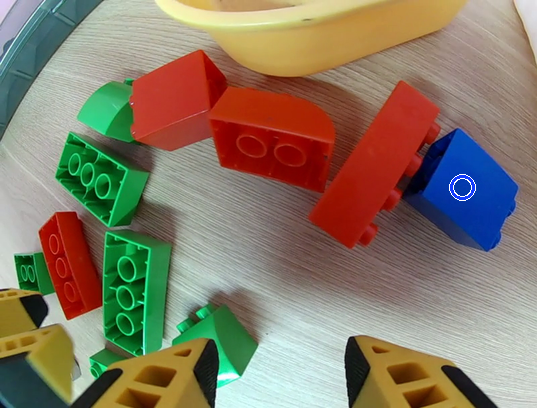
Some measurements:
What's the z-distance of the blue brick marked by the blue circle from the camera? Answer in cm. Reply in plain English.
It's about 9 cm away.
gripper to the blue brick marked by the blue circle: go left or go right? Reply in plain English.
I'm going with right.
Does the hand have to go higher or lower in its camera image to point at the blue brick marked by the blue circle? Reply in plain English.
Up, toward the blue brick marked by the blue circle.
